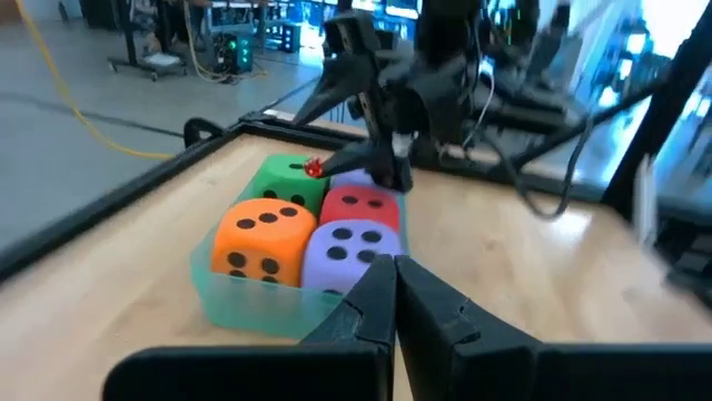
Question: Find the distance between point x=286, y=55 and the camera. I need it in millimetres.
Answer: 5559 mm

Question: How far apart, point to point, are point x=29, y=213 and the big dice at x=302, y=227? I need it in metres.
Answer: 2.102 m

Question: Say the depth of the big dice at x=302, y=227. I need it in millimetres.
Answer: 325 mm

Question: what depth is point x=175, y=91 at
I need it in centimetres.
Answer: 371.0 cm

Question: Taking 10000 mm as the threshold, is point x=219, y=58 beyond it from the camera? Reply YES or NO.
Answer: NO

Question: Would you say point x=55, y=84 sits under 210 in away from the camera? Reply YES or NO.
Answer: YES

